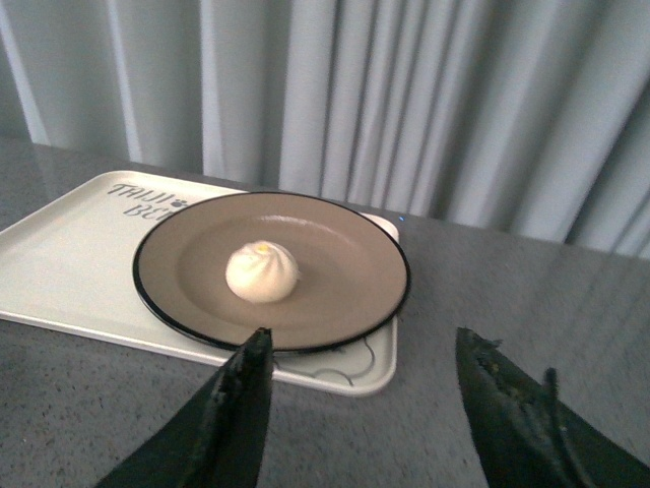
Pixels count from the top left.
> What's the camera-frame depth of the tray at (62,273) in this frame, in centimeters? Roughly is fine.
37 cm
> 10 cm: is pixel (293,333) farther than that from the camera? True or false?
true
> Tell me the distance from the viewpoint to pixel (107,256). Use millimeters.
401 mm
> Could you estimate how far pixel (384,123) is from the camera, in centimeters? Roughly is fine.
48 cm
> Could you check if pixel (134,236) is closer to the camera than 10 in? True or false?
false
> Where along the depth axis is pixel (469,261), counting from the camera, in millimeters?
480 mm
